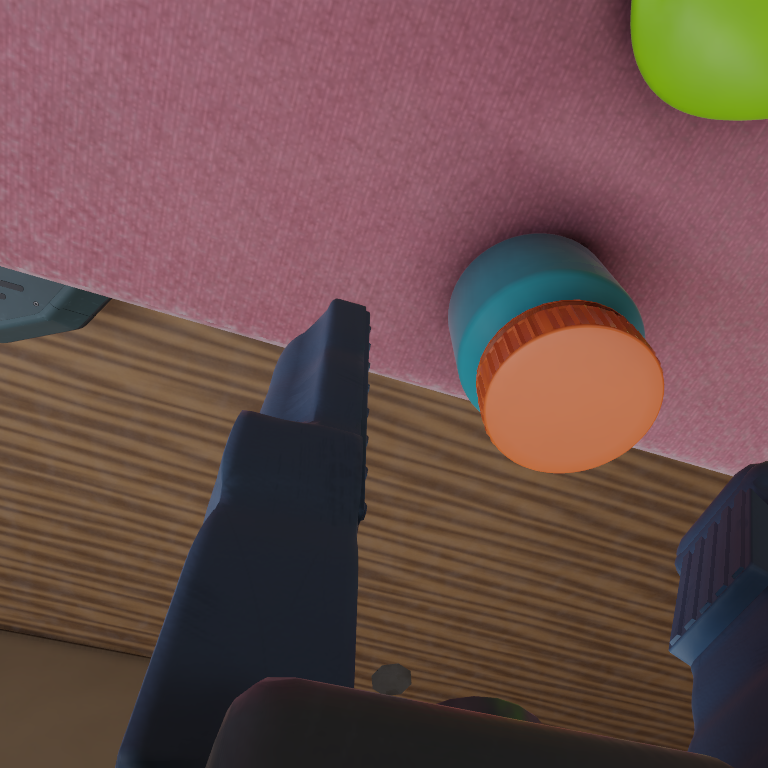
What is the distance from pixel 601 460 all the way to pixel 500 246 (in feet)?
0.360

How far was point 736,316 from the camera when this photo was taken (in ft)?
1.056

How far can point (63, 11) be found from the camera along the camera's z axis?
0.814ft

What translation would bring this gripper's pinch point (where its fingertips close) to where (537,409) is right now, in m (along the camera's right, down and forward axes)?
(0.069, 0.015, 0.092)

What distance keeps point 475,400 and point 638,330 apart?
0.076 metres

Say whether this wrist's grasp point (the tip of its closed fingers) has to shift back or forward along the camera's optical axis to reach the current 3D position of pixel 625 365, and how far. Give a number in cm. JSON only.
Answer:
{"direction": "forward", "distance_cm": 8.1}

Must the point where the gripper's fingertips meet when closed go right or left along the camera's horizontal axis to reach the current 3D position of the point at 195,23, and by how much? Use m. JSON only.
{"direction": "left", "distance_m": 0.070}

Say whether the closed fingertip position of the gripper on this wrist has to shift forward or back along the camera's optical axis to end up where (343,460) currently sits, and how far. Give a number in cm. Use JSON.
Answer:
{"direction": "back", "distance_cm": 6.1}

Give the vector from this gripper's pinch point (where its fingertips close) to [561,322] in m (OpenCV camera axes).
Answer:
(0.074, -0.018, 0.076)

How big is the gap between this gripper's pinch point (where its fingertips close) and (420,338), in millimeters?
181

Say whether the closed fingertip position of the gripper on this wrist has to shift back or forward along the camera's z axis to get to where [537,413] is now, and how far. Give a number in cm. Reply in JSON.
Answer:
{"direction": "forward", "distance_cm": 9.3}

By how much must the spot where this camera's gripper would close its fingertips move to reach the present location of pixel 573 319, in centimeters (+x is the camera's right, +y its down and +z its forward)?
(7.8, -1.9, 7.8)

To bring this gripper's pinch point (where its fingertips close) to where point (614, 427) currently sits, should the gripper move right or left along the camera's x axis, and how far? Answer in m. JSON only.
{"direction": "right", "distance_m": 0.101}

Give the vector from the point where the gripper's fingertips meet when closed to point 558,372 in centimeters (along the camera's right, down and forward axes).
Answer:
(7.4, 0.0, 8.3)

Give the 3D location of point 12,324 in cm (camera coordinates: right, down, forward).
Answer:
(-57.9, -9.3, 94.7)

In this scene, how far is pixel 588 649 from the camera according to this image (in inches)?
67.33

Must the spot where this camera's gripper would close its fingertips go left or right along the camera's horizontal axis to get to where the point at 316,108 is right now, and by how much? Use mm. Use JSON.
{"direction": "left", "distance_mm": 22}

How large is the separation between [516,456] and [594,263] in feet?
0.305

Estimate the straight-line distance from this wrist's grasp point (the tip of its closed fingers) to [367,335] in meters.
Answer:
0.020

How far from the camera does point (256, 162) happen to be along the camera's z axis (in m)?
0.280
